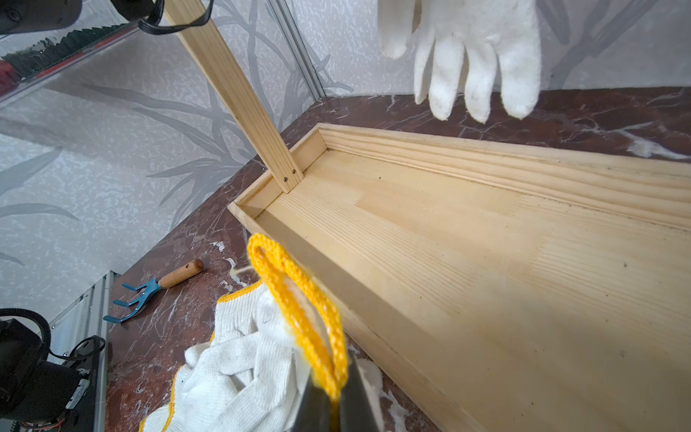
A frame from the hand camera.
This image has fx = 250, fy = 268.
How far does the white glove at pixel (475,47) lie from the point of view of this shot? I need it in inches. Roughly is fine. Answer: 7
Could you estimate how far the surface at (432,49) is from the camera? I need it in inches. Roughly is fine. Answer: 7
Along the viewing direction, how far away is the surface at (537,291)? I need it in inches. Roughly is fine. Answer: 9
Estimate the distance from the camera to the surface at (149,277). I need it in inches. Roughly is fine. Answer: 20
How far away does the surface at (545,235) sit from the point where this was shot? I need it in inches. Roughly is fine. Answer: 10
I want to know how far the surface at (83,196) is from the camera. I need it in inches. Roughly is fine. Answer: 21
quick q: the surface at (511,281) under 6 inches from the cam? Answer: Nope
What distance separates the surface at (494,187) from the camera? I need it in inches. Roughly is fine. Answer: 12
